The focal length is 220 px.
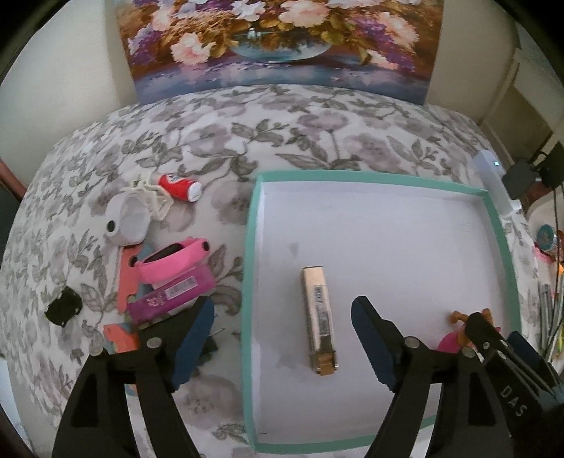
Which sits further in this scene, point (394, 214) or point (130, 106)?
point (130, 106)

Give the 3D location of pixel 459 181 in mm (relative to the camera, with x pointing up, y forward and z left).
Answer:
(86, 222, -255)

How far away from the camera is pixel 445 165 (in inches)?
9.14

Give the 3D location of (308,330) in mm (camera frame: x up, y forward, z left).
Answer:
(-69, 157, -21)

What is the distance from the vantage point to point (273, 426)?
5.15 inches

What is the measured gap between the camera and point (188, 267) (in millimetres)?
156

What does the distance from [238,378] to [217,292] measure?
77 mm

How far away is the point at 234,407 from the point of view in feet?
0.46

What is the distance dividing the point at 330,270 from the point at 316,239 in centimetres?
3.1

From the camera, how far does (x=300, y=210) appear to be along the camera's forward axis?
0.20m

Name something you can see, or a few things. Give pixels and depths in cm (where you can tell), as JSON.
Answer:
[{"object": "pink band", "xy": [173, 258]}, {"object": "toy", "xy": [455, 335], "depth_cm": 12.2}, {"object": "gold rectangular case", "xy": [318, 319], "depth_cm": 14.6}, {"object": "red cap", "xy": [180, 186], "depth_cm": 20.3}, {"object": "purple box", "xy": [171, 294], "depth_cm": 14.2}]

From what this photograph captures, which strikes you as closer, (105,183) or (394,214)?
(394,214)

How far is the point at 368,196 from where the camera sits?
8.18 inches

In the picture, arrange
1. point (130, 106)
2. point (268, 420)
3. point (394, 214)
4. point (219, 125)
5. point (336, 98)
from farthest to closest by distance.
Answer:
point (130, 106), point (336, 98), point (219, 125), point (394, 214), point (268, 420)

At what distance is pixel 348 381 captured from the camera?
14.3cm

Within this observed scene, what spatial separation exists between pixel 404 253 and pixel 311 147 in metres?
0.16

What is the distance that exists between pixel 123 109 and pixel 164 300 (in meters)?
0.52

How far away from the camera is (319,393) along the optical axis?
0.14 m
